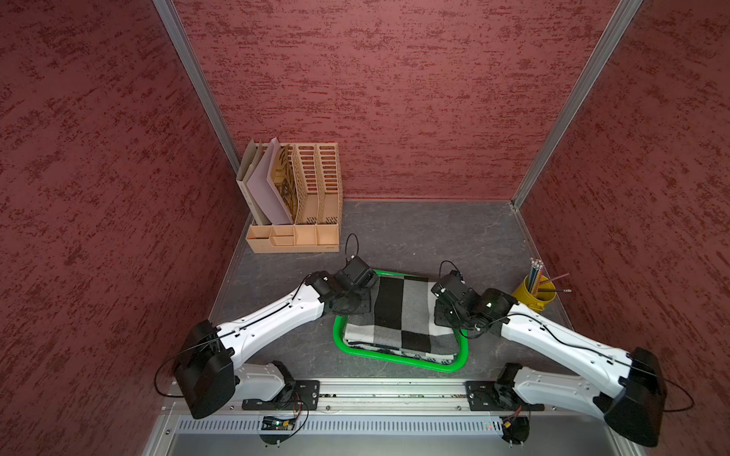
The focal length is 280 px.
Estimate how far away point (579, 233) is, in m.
0.905
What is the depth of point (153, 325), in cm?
70.1
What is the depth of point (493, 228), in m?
1.141
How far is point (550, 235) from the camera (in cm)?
104.8
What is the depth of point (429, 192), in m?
1.240
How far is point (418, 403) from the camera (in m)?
0.748
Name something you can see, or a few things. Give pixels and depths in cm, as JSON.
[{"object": "brown patterned book", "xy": [283, 174], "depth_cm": 102.6}, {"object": "lilac folder", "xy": [270, 207], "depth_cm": 104.3}]
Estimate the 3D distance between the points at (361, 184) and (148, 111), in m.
0.735
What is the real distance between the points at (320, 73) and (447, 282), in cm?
71.7
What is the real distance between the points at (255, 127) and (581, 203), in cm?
114.3
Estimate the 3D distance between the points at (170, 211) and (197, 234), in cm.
13.0
